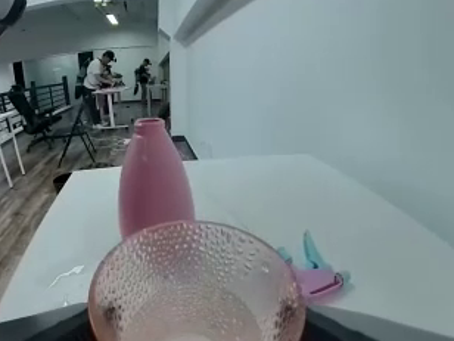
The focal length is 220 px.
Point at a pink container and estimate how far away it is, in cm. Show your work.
Position in the image: (154, 185)
Edges: (122, 181), (182, 166)
Size in pixels = √((182 − 122)² + (181 − 166)²) = 62 px
Real size ≈ 5.9 cm
Distance from the camera = focal length × real size / size in pixels = 220 × 5.9 / 62 = 20.9 cm
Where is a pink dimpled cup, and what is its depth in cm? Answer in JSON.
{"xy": [196, 310], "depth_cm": 10.3}
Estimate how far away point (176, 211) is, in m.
0.215
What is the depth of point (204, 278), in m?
0.100
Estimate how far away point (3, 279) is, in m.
1.076
